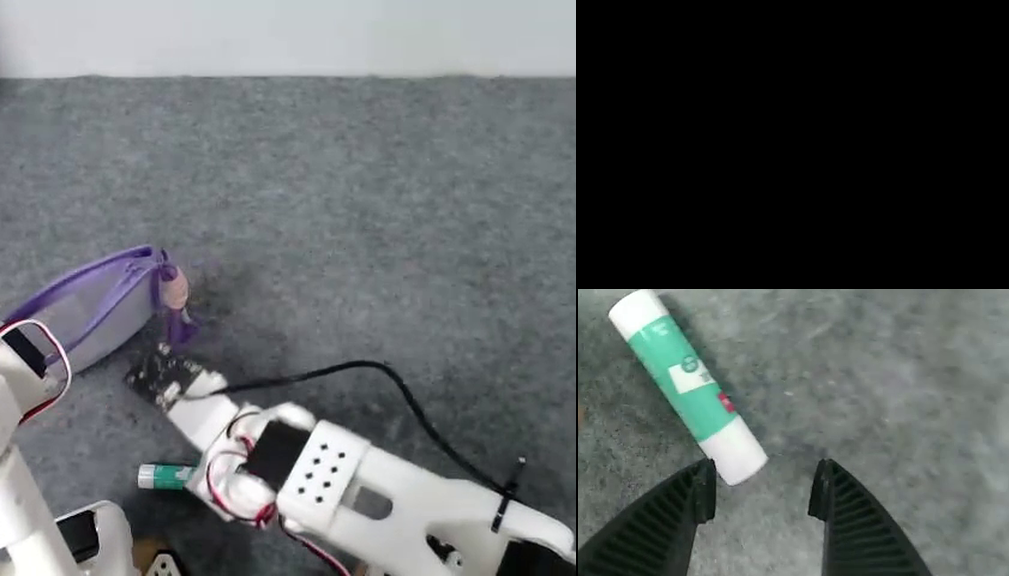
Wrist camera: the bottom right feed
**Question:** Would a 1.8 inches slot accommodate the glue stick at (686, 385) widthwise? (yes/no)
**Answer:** yes

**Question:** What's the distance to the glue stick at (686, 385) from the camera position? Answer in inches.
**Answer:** 5.9

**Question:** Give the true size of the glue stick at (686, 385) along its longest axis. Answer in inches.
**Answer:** 3.3

